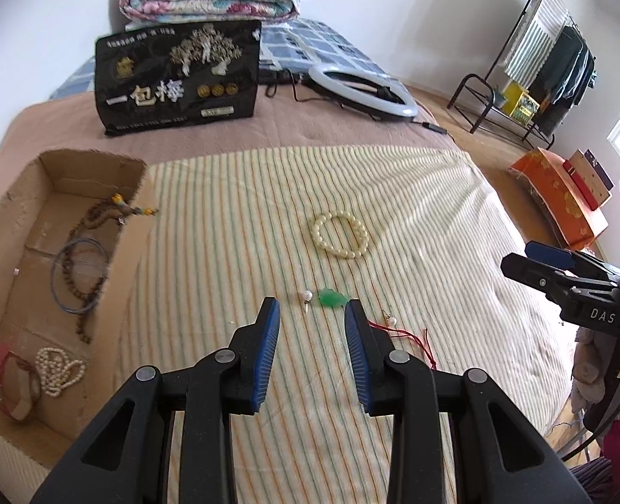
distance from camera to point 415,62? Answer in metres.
about 1.473 m
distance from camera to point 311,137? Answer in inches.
about 14.6 in
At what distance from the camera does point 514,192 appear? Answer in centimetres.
about 122.7 cm
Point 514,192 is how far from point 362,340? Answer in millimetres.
about 1708 mm
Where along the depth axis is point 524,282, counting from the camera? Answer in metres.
about 0.143 m
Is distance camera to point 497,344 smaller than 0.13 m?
no
